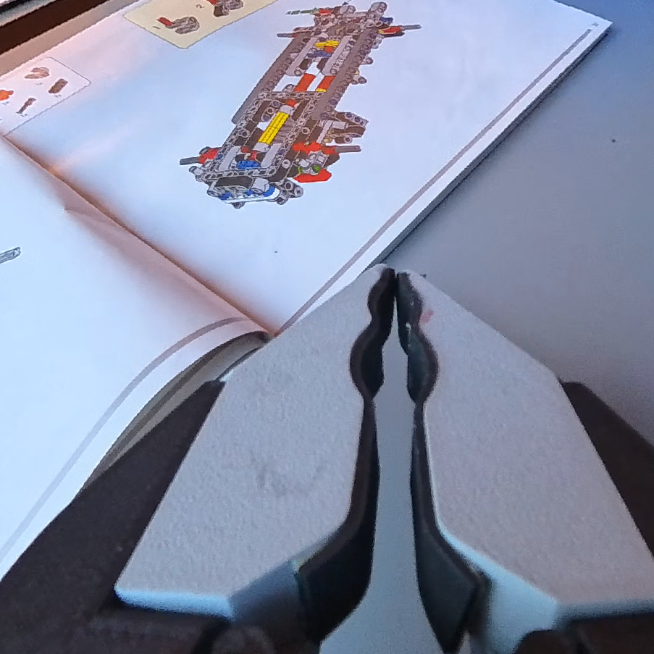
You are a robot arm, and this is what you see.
the spot at <111, 358> vs the spot at <424, 581> nearer: the spot at <424, 581>
depth diff the spot at <61, 443> - the spot at <290, 491>: 3 inches
the spot at <334, 358> depth value: 4 inches
more remote of the spot at <21, 181> and the spot at <630, 489>: the spot at <21, 181>
est. distance the spot at <61, 443> to the spot at <111, 358>: 1 inch
